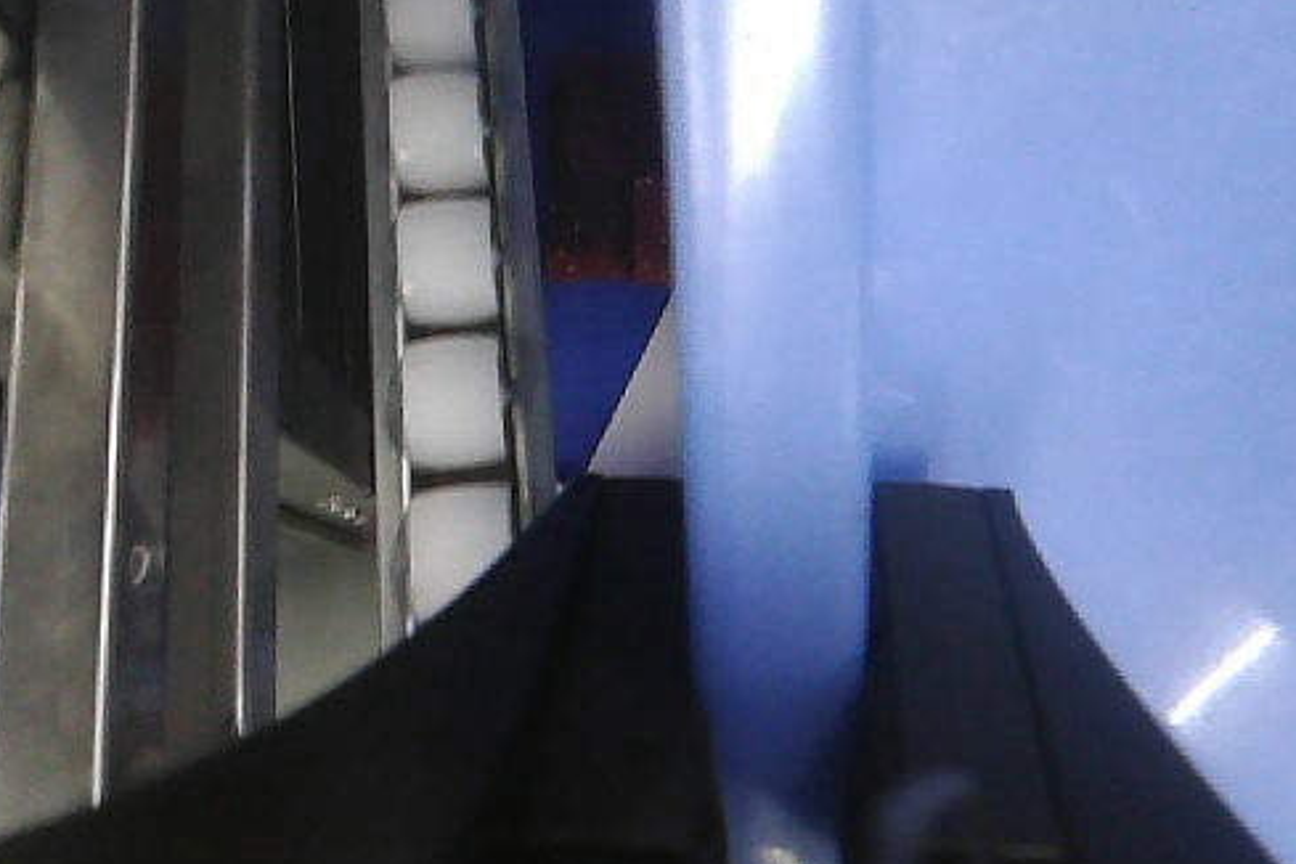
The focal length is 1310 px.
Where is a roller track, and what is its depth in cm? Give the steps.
Location: (451, 245)
Edges: (369, 177), (528, 172)
Size in pixels = √((528 - 369)² + (177 - 172)²) = 159 px
Real size ≈ 4.3 cm
Depth = focal length × real size / size in pixels = 1310 × 4.3 / 159 = 35.4 cm
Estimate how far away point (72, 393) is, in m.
0.299
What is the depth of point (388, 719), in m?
0.075
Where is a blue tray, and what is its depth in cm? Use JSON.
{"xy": [1220, 245], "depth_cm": 15.9}
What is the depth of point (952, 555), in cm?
10.0
